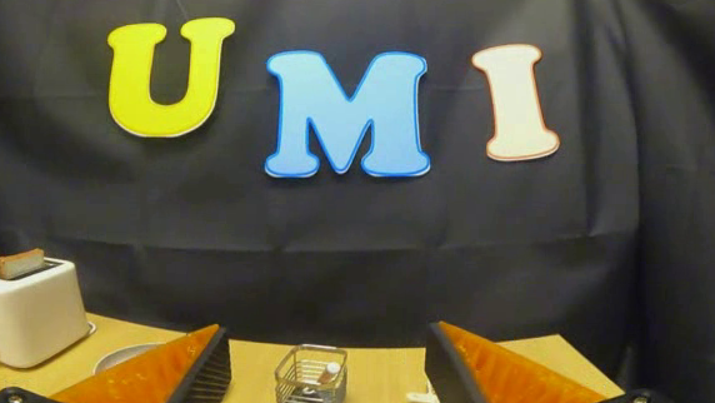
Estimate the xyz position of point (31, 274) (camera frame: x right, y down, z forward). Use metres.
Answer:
(-0.540, 0.156, 0.519)

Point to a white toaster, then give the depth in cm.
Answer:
(24,309), 46.4 cm

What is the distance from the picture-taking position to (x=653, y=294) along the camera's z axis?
661mm

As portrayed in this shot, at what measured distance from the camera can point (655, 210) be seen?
26.87 inches

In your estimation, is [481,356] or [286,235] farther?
[286,235]

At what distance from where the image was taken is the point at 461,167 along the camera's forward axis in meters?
0.805

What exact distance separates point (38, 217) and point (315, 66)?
803 millimetres

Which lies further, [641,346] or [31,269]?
[641,346]

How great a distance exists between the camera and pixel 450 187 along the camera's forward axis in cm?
80.5

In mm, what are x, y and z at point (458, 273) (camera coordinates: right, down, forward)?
(204, 169, 803)

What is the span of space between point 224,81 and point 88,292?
25.66 inches

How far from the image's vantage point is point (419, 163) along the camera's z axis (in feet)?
2.640

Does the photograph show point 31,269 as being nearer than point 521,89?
Yes

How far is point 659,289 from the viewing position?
0.645 m

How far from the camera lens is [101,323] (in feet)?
2.221

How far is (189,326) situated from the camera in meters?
0.806

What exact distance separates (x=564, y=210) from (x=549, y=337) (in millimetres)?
304

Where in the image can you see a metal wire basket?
(311, 389)

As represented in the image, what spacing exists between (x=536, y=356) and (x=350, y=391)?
1.055 feet
